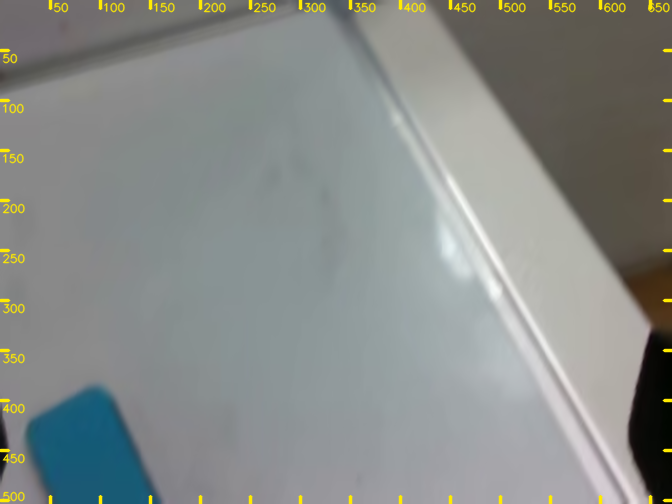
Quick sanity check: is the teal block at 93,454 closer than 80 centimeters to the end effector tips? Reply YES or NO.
YES
